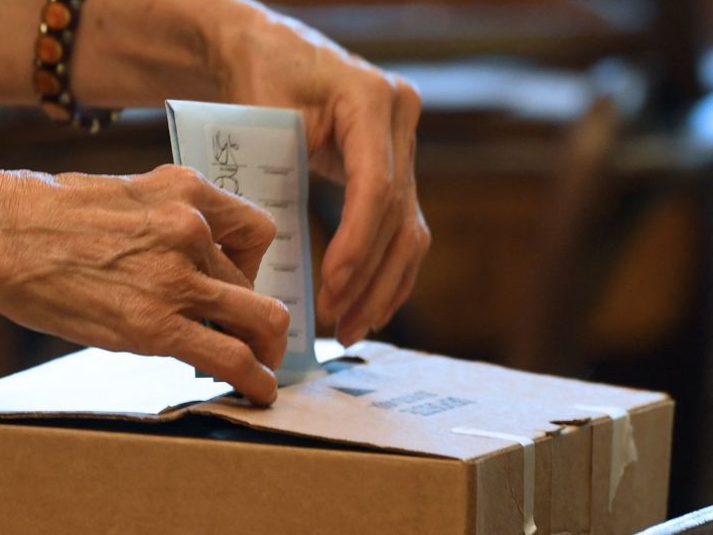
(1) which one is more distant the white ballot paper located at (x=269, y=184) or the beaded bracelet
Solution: the beaded bracelet
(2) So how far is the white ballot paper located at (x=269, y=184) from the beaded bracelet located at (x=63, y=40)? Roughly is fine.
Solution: 157 mm
